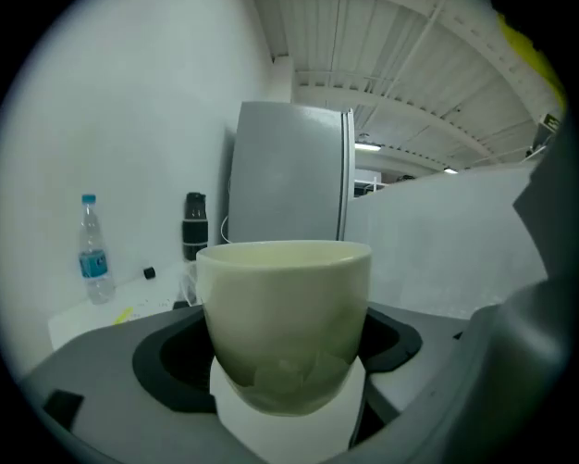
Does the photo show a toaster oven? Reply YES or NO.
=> NO.
